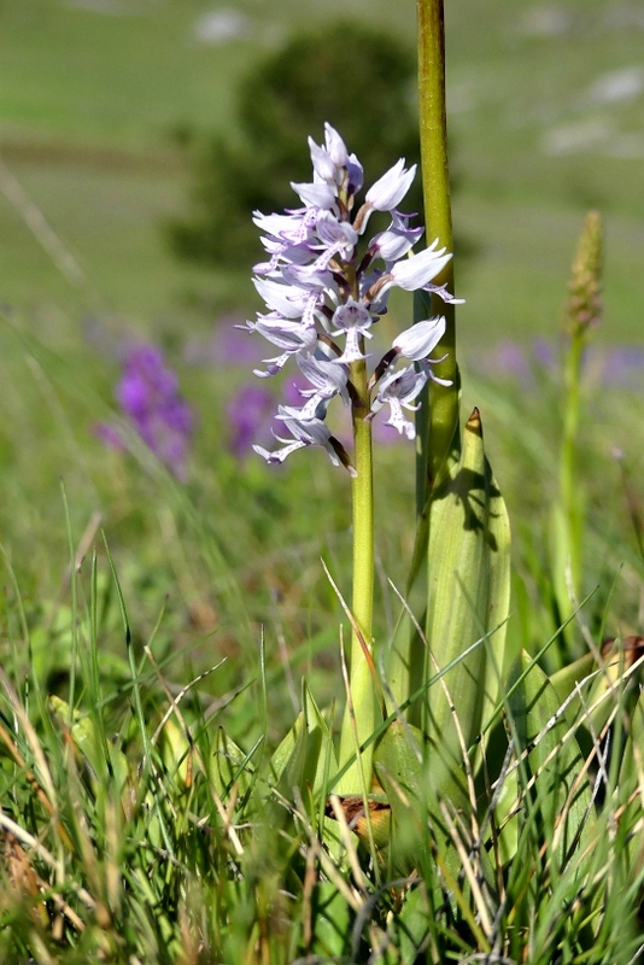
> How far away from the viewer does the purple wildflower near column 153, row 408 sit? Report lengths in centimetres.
72.3 cm
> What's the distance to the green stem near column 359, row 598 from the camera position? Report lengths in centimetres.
30.7 cm
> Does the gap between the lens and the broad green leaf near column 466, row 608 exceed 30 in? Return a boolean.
false
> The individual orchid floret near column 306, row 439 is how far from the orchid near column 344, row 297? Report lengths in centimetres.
3.2 cm
